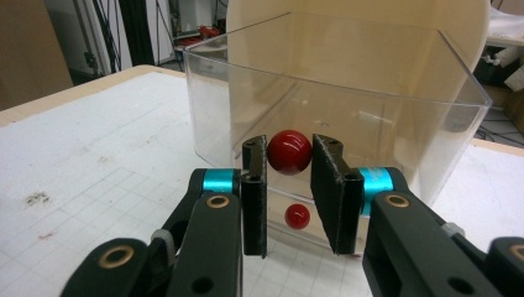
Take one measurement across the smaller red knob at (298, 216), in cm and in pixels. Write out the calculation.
True size ≈ 1.7 cm
Edges: (284, 216), (309, 216)
Size in pixels = 309 - 284 = 25 px
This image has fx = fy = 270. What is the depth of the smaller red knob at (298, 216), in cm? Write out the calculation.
Distance from the camera = focal length × true size / size in pixels = 270 × 1.7 / 25 = 18.4 cm
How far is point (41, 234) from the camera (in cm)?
22.4
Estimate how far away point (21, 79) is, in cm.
145.1
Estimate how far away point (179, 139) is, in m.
0.36
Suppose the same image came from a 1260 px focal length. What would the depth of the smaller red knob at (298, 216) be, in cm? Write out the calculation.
Distance from the camera = focal length × true size / size in pixels = 1260 × 1.7 / 25 = 85.7 cm
